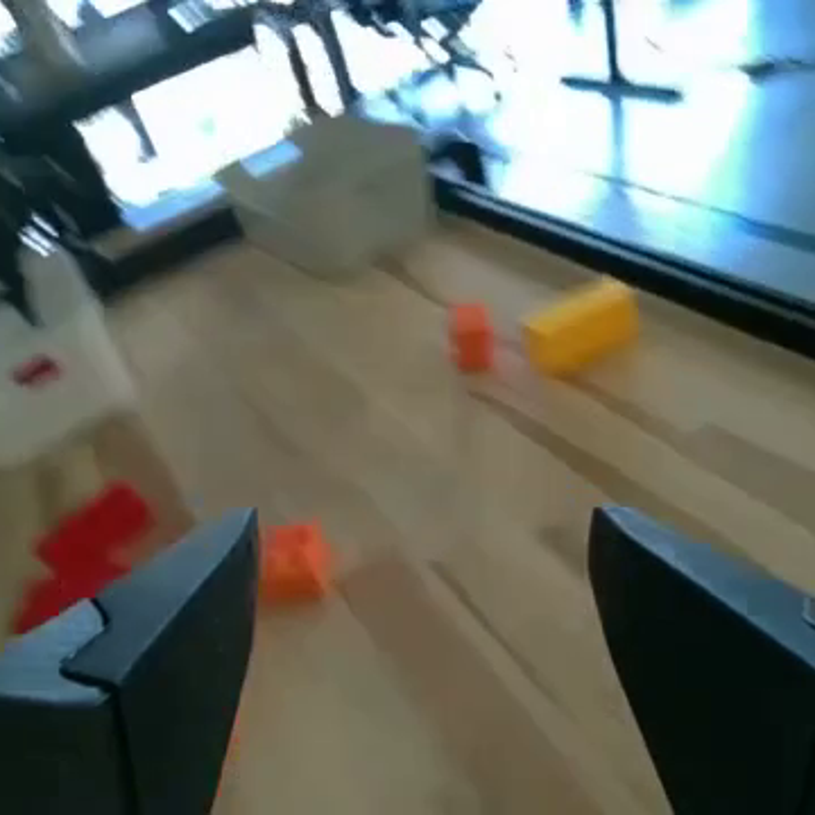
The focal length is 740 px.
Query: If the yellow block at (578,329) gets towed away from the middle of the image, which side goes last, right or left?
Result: Left
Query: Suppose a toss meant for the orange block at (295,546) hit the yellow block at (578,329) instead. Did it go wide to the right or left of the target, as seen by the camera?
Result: Right
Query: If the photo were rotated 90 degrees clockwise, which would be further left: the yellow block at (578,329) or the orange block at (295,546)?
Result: The orange block
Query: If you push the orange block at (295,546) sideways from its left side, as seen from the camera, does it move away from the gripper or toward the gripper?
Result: Toward the gripper
